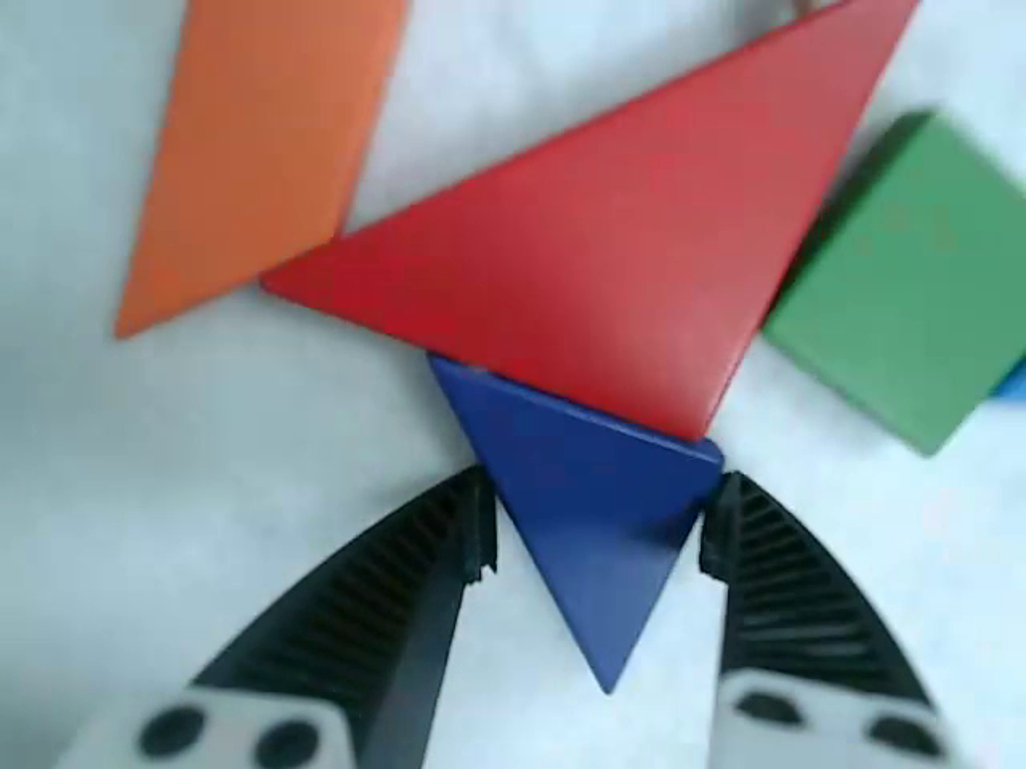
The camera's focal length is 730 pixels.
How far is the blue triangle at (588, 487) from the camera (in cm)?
11.4
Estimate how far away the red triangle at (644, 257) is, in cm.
10.6
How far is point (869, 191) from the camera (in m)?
0.10
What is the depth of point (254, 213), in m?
0.10
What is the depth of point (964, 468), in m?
0.12
